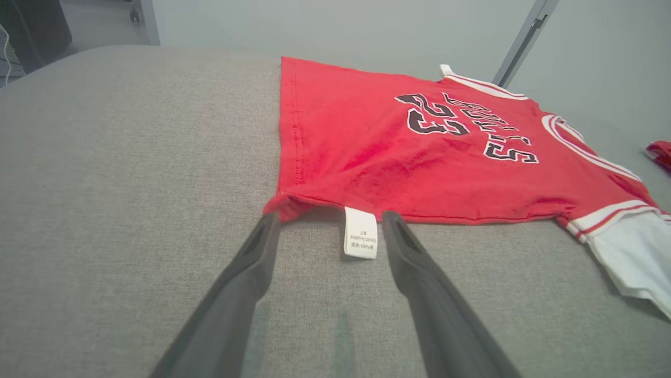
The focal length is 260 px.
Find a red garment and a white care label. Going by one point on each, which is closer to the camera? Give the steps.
Red garment: at (446, 151), depth ~ 24.4 cm
White care label: at (359, 219), depth ~ 16.9 cm
Comparison: 16.9 < 24.4
Closer to the camera: white care label
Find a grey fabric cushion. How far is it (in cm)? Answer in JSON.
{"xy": [140, 133], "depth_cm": 20.8}
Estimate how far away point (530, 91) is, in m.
0.818
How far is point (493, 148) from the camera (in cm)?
27.1
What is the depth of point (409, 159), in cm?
21.4
